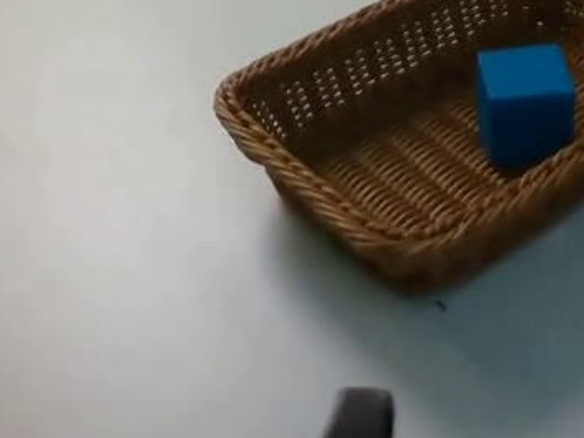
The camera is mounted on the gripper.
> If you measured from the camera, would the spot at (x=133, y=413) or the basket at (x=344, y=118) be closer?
spot at (x=133, y=413)
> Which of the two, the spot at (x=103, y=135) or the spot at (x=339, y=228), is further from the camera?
spot at (x=103, y=135)
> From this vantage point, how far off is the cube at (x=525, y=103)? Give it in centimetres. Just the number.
56.5
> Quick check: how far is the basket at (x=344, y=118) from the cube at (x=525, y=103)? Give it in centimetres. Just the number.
12.3
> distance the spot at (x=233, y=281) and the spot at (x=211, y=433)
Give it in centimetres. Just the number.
9.8
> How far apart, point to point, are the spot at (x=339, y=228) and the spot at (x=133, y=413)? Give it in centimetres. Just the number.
13.8
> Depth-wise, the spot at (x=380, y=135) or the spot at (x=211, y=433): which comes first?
spot at (x=211, y=433)
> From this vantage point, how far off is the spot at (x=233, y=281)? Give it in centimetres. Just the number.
57.0
